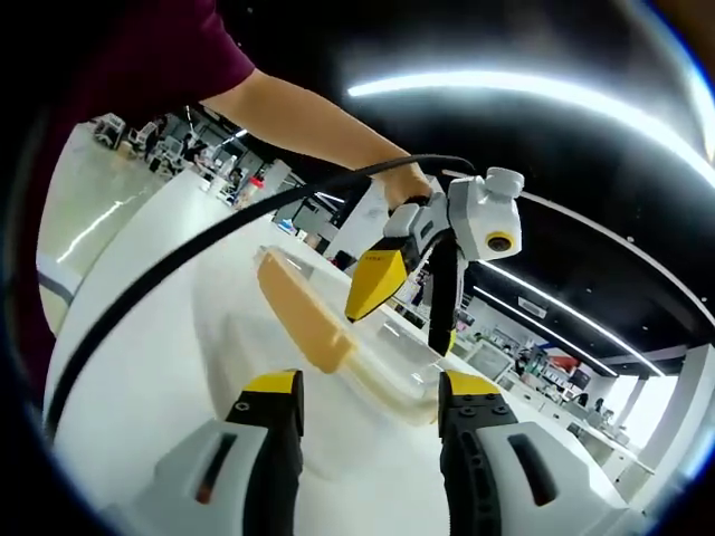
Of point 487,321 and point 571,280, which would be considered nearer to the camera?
point 571,280

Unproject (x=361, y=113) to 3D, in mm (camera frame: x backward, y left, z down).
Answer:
(-2895, 151, -2332)

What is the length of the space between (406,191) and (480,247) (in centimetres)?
9.2

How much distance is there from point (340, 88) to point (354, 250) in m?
2.38

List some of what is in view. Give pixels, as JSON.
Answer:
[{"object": "black cable", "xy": [183, 254]}, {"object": "box", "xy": [380, 369]}]

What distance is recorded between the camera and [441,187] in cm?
342.0

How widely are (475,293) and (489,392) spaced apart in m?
6.00

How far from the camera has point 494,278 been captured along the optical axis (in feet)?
16.40

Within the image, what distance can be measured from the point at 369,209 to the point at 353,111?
5.153ft

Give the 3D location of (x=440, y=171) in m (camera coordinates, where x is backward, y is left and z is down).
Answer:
(-3.149, -1.017, -1.484)

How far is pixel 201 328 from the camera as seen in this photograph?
0.14 meters

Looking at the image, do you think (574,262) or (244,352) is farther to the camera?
(574,262)

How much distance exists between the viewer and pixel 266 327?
0.23 m

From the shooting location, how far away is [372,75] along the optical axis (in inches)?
81.35

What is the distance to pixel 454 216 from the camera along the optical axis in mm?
184

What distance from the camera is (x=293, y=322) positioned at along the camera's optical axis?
0.402 ft

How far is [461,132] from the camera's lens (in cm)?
228.7

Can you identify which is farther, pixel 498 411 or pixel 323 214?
pixel 323 214
